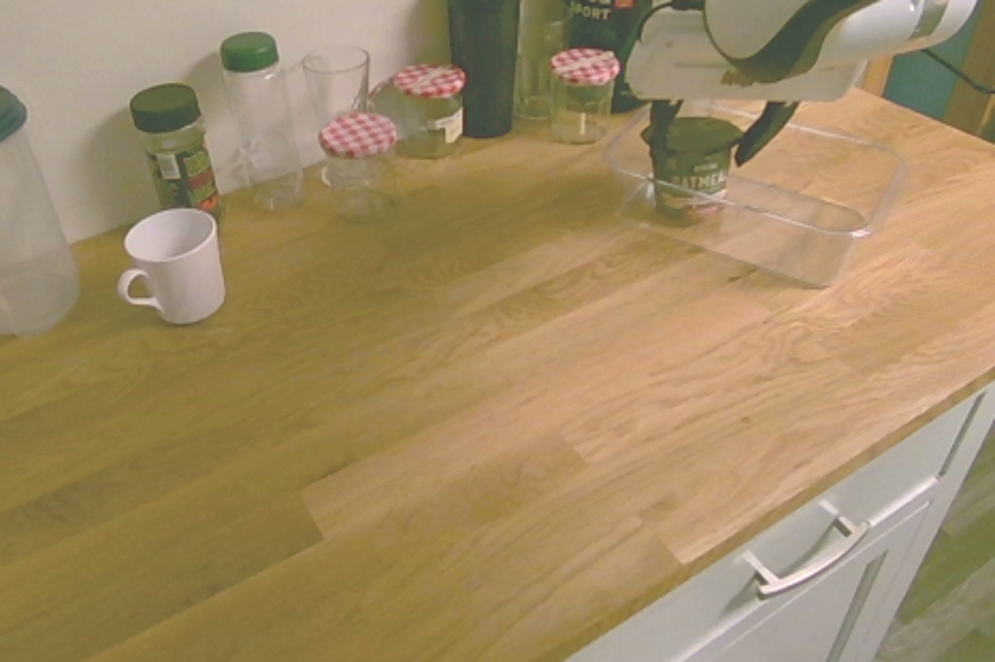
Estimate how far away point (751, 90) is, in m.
0.738
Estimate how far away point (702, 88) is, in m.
0.735
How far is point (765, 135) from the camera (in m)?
0.796
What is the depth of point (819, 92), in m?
0.742
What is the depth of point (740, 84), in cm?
73.2
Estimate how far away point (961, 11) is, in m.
0.540
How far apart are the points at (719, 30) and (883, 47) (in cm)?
10.6
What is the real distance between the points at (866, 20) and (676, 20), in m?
0.190
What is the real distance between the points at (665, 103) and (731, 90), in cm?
5.7
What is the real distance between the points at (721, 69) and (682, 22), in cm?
5.9
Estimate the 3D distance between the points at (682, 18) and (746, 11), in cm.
17.1
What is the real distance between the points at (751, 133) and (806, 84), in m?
0.086
